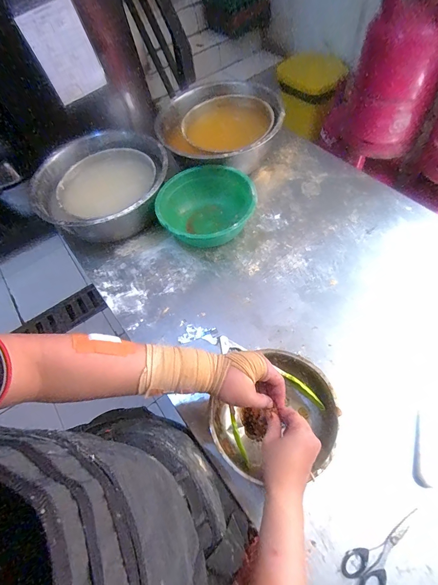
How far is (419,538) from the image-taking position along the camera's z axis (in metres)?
0.486

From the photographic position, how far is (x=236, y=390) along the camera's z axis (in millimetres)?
457

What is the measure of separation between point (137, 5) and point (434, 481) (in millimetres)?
1573

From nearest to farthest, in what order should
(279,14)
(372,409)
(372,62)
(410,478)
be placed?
1. (410,478)
2. (372,409)
3. (372,62)
4. (279,14)

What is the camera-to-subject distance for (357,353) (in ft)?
2.118

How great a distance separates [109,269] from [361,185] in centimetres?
74.7

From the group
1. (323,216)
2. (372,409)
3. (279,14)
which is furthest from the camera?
(279,14)

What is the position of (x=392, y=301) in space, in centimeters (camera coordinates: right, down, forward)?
(39.7, 2.2, 70.6)

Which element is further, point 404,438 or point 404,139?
point 404,139

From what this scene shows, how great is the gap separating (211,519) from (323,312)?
18.63 inches

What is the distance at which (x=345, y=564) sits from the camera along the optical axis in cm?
47.7

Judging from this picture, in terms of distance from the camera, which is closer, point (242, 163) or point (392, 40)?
point (242, 163)

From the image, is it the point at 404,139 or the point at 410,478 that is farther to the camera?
the point at 404,139

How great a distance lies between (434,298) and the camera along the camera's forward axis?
27.89 inches

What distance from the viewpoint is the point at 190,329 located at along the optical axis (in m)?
0.710

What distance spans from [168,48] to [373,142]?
95.7 centimetres

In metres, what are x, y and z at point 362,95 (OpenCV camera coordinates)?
(0.582, -0.803, 1.257)

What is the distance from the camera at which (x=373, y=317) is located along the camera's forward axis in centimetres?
68.6

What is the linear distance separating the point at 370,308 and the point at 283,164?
53.3 centimetres

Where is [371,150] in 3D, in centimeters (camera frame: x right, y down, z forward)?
(65.4, -60.8, 132.7)

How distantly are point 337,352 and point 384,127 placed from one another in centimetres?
106.0

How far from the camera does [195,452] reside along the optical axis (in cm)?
48.3

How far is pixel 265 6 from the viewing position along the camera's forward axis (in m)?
2.144
